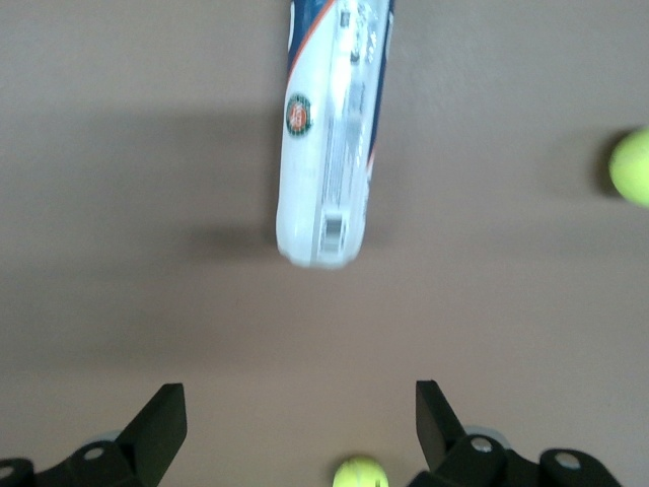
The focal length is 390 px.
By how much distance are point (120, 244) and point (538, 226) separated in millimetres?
407

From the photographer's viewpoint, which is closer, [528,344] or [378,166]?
[378,166]

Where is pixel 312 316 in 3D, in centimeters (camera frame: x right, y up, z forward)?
(-1.5, -7.4, 41.1)

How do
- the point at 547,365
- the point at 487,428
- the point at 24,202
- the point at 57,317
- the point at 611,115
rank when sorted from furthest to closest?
the point at 487,428, the point at 547,365, the point at 57,317, the point at 24,202, the point at 611,115

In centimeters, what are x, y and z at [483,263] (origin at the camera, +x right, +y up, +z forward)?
(15.6, -1.8, 39.2)

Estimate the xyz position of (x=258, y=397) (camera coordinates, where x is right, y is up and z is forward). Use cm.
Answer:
(-7.9, -17.5, 44.9)

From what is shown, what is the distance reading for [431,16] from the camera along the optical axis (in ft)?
1.026

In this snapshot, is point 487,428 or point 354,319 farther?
point 487,428

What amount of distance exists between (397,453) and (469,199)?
0.325 meters

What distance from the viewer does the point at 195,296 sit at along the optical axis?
15.81 inches

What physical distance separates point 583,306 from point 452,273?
150 millimetres

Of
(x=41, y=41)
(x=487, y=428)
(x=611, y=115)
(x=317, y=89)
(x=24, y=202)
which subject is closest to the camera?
(x=317, y=89)

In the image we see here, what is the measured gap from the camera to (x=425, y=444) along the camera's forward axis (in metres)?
0.135

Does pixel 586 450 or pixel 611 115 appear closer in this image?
pixel 611 115

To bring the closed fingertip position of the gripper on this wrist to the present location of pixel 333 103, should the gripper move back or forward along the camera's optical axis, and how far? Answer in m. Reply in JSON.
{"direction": "forward", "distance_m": 0.102}

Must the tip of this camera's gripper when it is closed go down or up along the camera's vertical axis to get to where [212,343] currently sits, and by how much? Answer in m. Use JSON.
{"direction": "down", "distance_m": 0.046}

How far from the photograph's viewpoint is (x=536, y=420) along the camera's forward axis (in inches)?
18.36

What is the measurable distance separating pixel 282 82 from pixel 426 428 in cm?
28.9

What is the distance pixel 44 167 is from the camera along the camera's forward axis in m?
0.353

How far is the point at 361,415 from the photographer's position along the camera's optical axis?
46.1 centimetres

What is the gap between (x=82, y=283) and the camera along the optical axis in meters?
0.395

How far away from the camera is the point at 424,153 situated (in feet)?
1.156

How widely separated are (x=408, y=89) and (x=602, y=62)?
16.4 centimetres

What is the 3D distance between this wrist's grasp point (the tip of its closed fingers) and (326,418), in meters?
0.331

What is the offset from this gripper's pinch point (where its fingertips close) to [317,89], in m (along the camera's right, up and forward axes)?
(0.005, 0.165, 0.100)

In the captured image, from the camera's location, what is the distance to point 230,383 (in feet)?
1.448

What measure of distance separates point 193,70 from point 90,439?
0.442 m
